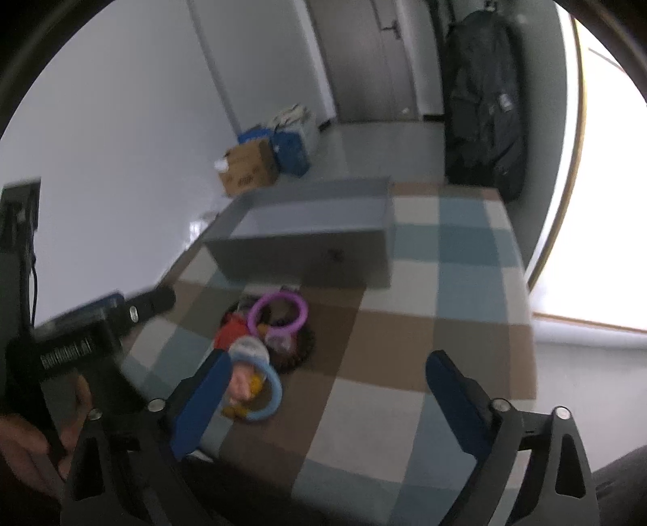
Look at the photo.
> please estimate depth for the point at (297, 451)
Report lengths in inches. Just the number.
5.4
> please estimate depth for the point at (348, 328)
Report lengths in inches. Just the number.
7.7
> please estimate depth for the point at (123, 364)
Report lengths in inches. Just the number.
8.4
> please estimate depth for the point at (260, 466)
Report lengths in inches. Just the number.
5.1
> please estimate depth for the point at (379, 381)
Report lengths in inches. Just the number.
6.3
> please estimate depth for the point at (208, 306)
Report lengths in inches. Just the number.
9.9
